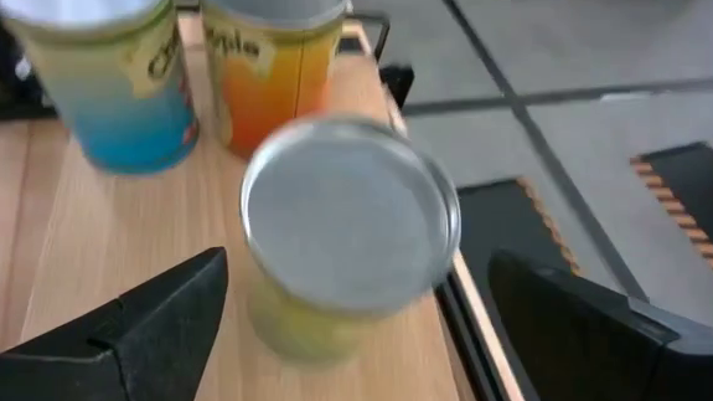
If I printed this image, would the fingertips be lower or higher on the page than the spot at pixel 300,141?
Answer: Lower.
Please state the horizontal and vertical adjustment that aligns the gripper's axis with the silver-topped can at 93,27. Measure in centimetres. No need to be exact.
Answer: 10 centimetres left and 6 centimetres up.
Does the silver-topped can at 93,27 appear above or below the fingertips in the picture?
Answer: Above.
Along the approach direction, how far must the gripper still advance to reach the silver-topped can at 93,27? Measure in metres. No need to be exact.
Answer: About 0.06 metres.
